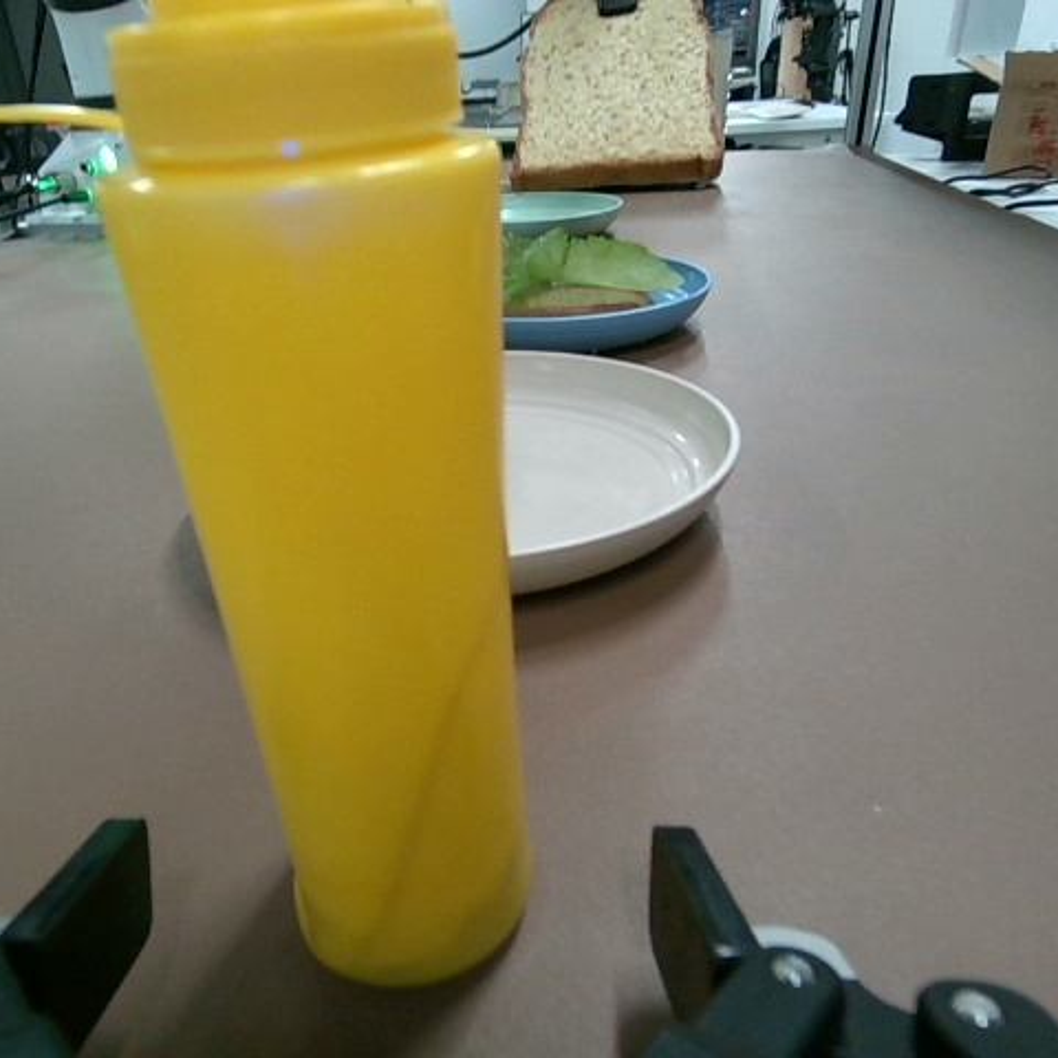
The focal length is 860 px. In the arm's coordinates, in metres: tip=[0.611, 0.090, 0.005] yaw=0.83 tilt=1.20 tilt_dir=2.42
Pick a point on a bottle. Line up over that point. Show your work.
Bottle: at (305, 230)
Spot straight below the gripper: (413, 880)
Error right in the picture ≈ 0.002 m
Error up in the picture ≈ -0.026 m (measured parallel to the ground, though from here the point appears above the landing spot)
Picture right, in the arm's axes = (cos(yaw), sin(yaw)) = (cos(0.83), sin(0.83)) = (0.675, 0.738)
Picture up, in the arm's axes = (-sin(yaw), cos(yaw)) = (-0.738, 0.675)
Move = error right × picture right + error up × picture up = 0.002 × (0.675, 0.738) + (-0.026) × (-0.738, 0.675) = (0.021, -0.016) m
Target = tip + move = (0.611, 0.090) + (0.021, -0.016) = (0.632, 0.074) m
Length of the move = √(0.021² + (-0.016)²) = 0.026 m
Lined up before moving (within 0.02 m)? 0.026 ≥ 0.02, so no
